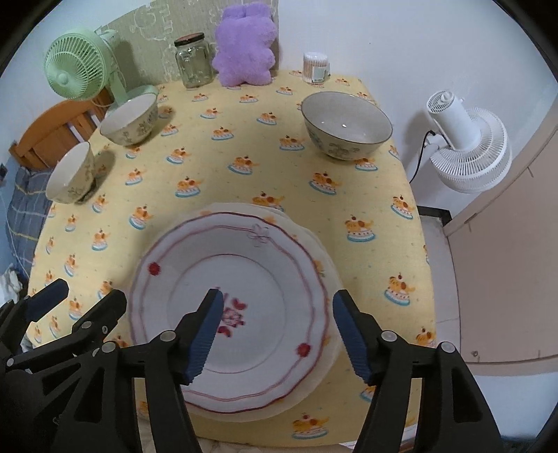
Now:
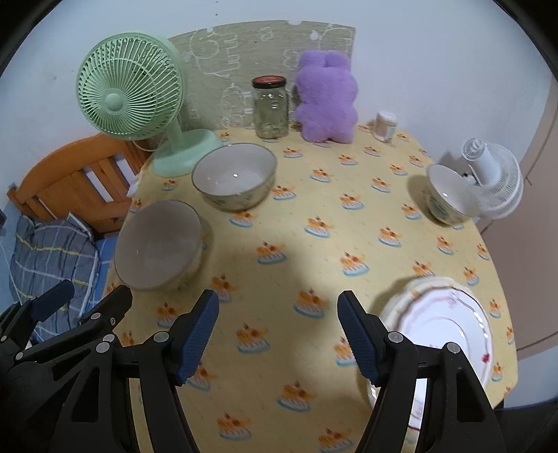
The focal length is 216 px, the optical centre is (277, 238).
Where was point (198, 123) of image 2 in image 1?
[147, 80]
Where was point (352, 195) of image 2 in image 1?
[228, 128]
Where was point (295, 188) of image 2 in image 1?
[181, 125]
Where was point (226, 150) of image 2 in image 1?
[134, 100]
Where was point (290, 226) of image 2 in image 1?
[158, 156]
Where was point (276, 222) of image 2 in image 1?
[151, 153]
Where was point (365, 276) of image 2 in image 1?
[193, 198]
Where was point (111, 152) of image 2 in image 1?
[84, 109]
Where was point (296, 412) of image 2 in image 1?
hidden
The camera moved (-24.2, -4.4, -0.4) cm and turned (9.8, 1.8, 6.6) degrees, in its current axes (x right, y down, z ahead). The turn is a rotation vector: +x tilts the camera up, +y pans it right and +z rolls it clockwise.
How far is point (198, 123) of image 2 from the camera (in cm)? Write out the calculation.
Match in image 1: (147, 80)
Lens distortion: too large to triangulate
Depth by eye ≈ 48.1 cm
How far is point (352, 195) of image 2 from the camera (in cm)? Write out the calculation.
Match in image 1: (228, 128)
Lens distortion: too large to triangulate
Depth by eye ≈ 35.3 cm
